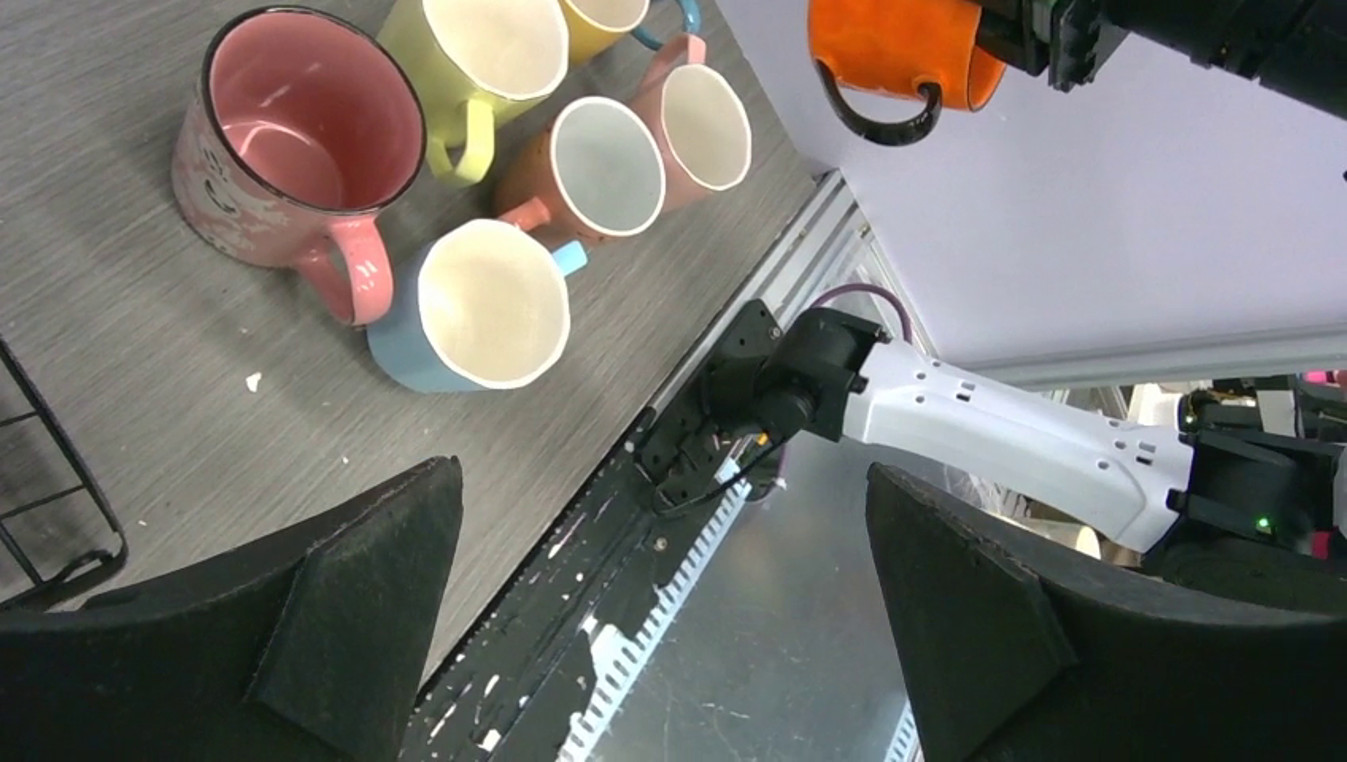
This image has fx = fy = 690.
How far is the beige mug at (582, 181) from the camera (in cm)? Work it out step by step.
True size ≈ 7.8 cm
Edge pixels: (538, 134), (632, 235)
Size in the image = sqrt((632 - 538)^2 + (235 - 134)^2) = 138 px
Depth = focal length * true size / size in the image = 690 * 7.8 / 138 = 39.0 cm
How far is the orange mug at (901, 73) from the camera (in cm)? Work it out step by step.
True size ≈ 8.5 cm
Edge pixels: (820, 73), (1003, 73)
Size in the image = 1003 - 820 = 183 px
Depth = focal length * true size / size in the image = 690 * 8.5 / 183 = 32.0 cm
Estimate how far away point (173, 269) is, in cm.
34.1
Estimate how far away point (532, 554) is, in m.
0.47
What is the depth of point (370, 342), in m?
0.37
